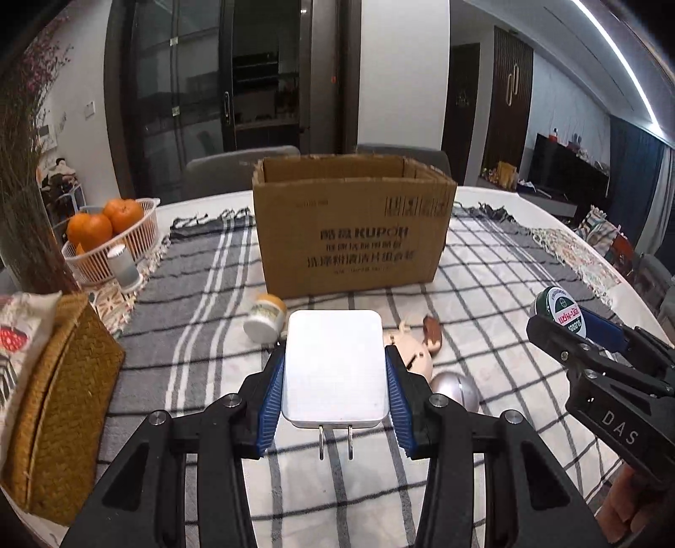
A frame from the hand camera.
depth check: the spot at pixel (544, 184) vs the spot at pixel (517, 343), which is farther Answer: spot at pixel (544, 184)
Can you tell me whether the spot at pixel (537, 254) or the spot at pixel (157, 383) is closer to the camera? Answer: spot at pixel (157, 383)
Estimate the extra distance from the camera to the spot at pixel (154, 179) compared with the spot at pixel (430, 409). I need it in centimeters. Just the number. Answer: 124.6
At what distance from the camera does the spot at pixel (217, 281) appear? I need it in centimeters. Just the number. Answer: 35.4
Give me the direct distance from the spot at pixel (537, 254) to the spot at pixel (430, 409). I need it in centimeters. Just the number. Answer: 57.7
